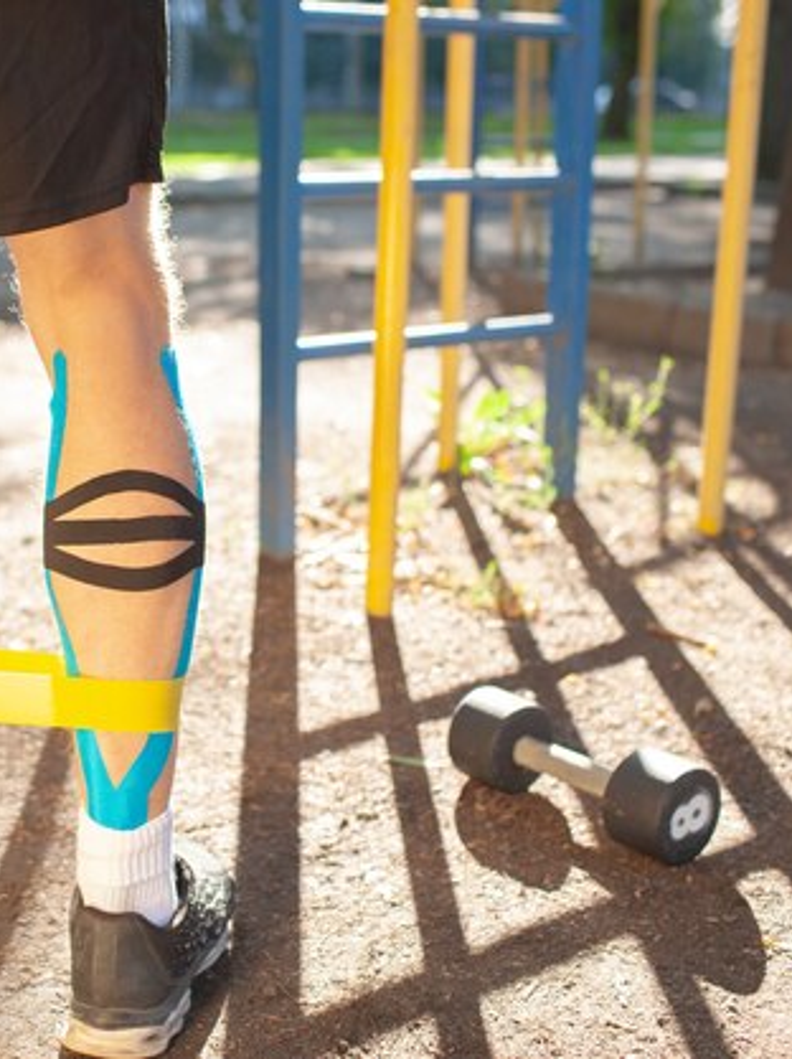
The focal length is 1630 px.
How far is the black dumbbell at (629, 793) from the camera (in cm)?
189.4
